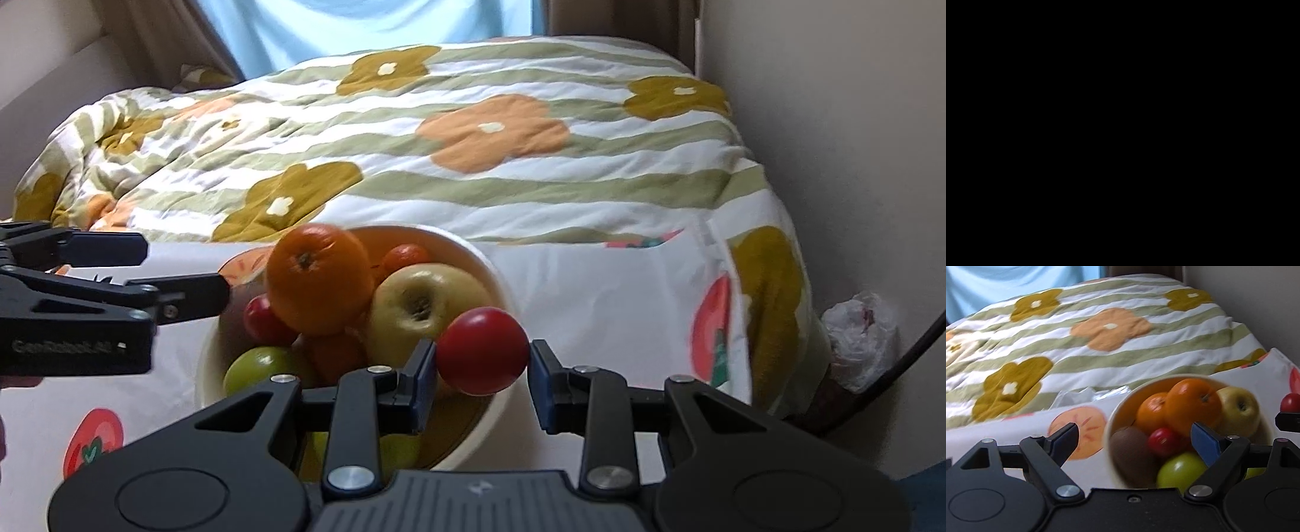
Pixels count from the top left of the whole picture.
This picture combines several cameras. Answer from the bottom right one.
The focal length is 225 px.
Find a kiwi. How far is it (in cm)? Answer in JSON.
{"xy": [1133, 451], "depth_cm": 21.2}
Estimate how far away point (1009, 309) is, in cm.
98.5
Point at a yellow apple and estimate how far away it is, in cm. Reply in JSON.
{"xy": [1241, 409], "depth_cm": 22.0}
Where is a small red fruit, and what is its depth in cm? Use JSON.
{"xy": [1163, 438], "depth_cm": 20.3}
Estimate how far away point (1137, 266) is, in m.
1.308
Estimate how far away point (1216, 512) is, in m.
0.052
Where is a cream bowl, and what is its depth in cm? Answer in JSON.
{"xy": [1112, 431], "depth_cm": 24.4}
